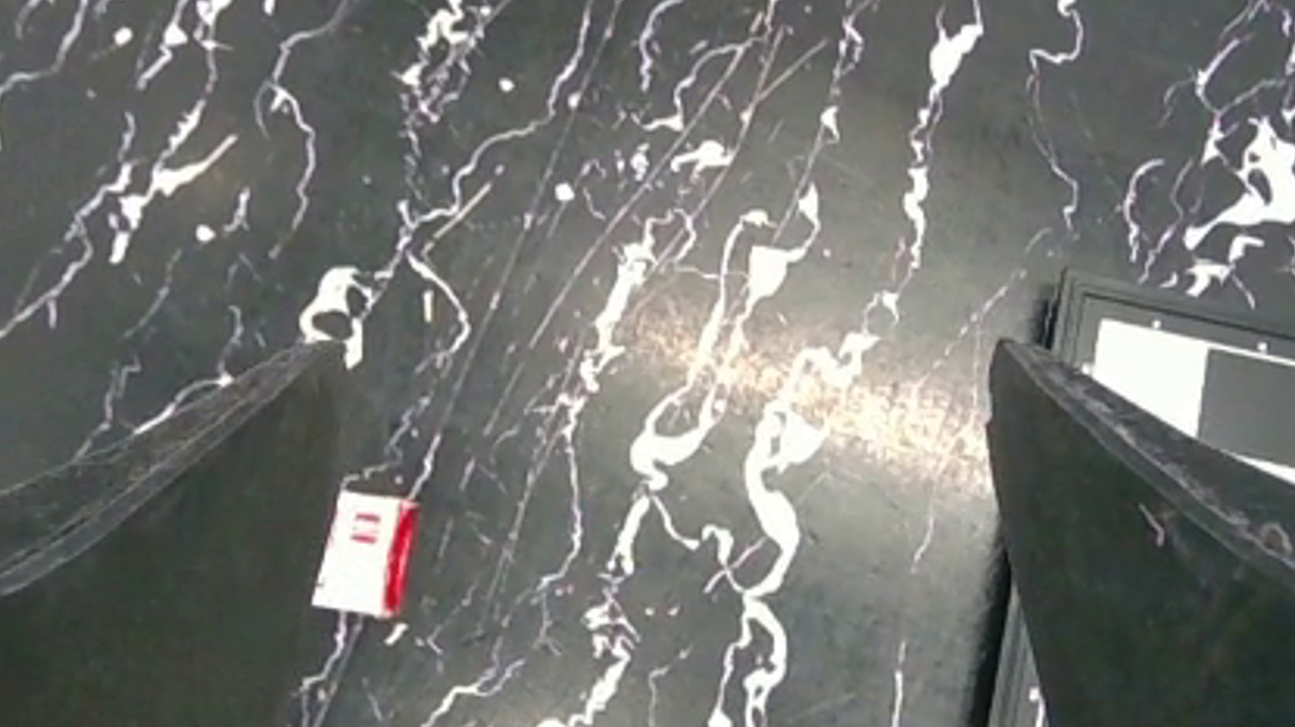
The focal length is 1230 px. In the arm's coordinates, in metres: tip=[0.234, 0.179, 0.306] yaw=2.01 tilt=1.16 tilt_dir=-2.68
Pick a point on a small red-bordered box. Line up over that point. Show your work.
Small red-bordered box: at (366, 566)
Where the gripper would land: (720, 511)
Gap right in the picture ≈ -0.120 m
Gap up in the picture ≈ -0.019 m
Picture right, in the arm's axes = (cos(yaw), sin(yaw)) = (cos(2.01), sin(2.01)) = (-0.425, 0.905)
Picture up, in the arm's axes = (-sin(yaw), cos(yaw)) = (-0.905, -0.425)
Move = gap right · picture right + gap up · picture up = -0.120 · (-0.425, 0.905) + (-0.019) · (-0.905, -0.425) = (0.068, -0.101) m
New position = tip + move = (0.234, 0.179) + (0.068, -0.101) = (0.302, 0.078) m
Distance to move = √(0.068² + (-0.101)²) = 0.122 m
Already lined up (within 0.02 m)? 0.122 ≥ 0.02, so no
